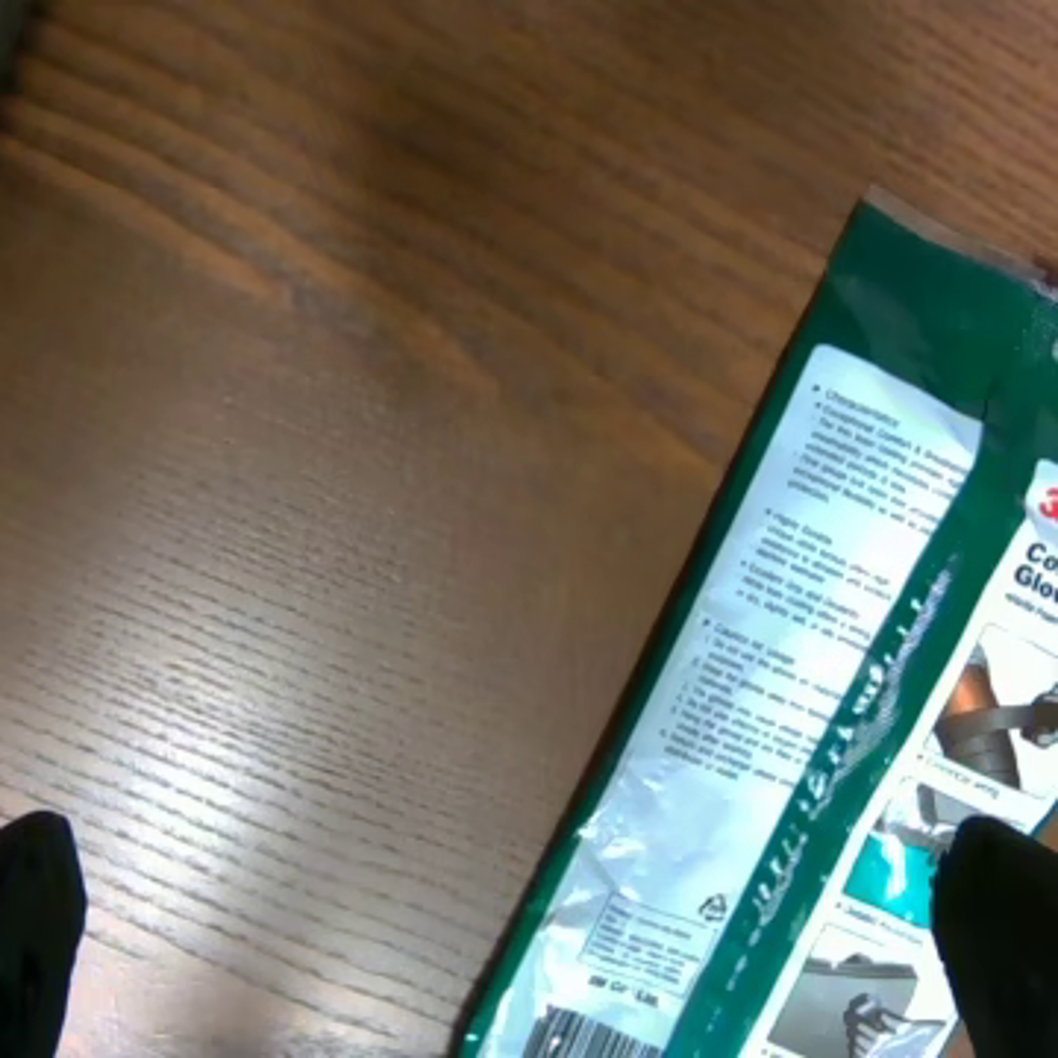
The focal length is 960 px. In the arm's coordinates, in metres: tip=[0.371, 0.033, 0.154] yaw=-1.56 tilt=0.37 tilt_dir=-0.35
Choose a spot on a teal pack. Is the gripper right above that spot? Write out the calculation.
Teal pack: at (980, 495)
Going straight down, the gripper lands at: (414, 592)
Offset right in the picture: about 0.150 m
Offset up in the picture: about 0.027 m
Picture right, in the arm's axes = (cos(yaw), sin(yaw)) = (cos(-1.56), sin(-1.56)) = (0.011, -1.000)
Picture up, in the arm's axes = (-sin(yaw), cos(yaw)) = (1.000, 0.011)
Move = offset right * picture right + offset up * picture up = 0.150 * (0.011, -1.000) + 0.027 * (1.000, 0.011) = (0.029, -0.150) m
Target = tip + move = (0.371, 0.033) + (0.029, -0.150) = (0.400, -0.117) m
Distance to move = sqrt(0.029^2 + (-0.150)^2) = 0.153 m
Lined up (within 0.02 m)? 0.153 >= 0.02, so no
